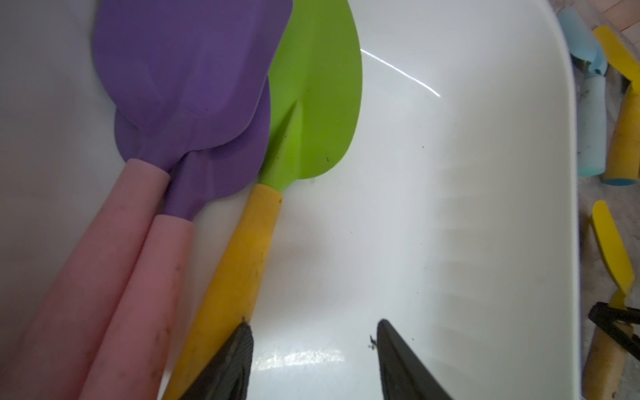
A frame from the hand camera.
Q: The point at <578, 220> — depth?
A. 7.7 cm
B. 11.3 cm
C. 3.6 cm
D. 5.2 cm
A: B
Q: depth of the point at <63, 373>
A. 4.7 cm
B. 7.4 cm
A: B
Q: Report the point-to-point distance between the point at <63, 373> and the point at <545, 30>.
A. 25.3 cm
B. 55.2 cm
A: A
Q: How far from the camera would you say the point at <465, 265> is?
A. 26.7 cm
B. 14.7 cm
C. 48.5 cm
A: B
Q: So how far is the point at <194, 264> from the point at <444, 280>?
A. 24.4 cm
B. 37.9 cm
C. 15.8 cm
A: C
